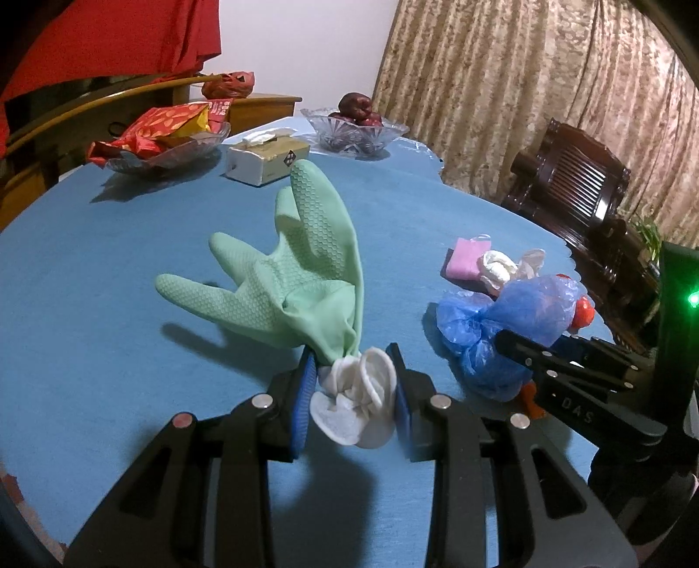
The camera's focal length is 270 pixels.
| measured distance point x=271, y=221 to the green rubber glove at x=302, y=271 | 20.1 cm |
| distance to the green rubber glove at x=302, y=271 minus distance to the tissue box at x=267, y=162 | -21.7 cm |
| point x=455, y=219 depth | 40.4 cm |
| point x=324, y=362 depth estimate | 11.1 cm |
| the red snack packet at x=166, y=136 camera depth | 31.5 cm |
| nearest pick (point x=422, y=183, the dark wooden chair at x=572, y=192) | point x=422, y=183 |
